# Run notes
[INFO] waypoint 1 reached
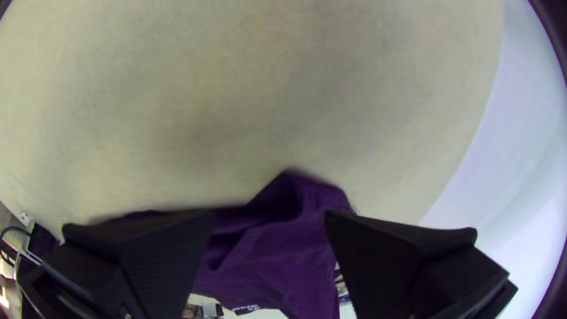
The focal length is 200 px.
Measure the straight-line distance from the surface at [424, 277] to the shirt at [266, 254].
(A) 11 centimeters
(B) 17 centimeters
(B)
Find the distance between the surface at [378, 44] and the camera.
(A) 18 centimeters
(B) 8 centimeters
(B)
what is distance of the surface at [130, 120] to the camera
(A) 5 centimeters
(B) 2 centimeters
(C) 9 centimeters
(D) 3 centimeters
(C)
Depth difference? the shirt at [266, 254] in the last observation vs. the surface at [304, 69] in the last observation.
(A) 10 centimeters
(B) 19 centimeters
(A)
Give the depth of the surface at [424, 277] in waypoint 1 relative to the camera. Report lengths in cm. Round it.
4 centimeters
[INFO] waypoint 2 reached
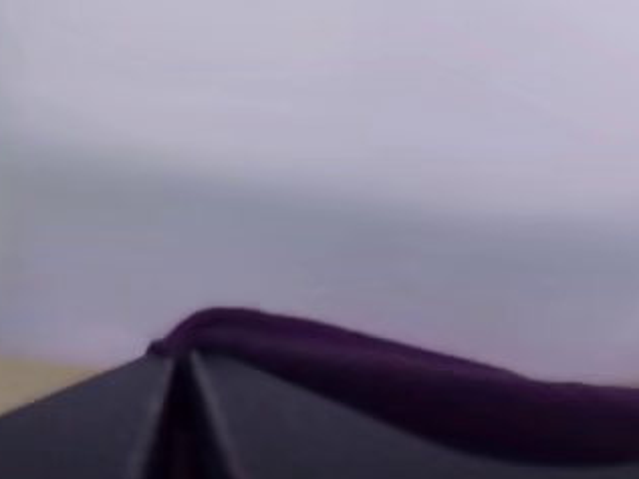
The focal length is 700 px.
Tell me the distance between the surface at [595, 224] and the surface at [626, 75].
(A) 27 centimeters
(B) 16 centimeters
(B)
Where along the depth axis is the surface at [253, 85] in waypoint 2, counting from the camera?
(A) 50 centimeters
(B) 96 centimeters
(A)
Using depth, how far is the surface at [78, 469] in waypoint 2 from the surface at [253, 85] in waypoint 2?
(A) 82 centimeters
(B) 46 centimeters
(B)
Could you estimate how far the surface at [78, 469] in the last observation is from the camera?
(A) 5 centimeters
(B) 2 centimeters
(A)
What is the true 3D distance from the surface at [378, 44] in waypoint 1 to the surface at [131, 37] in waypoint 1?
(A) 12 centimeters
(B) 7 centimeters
(A)
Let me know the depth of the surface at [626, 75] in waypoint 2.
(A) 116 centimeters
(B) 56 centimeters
(B)
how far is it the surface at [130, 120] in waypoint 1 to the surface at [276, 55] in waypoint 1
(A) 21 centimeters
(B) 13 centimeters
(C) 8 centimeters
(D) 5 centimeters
(C)
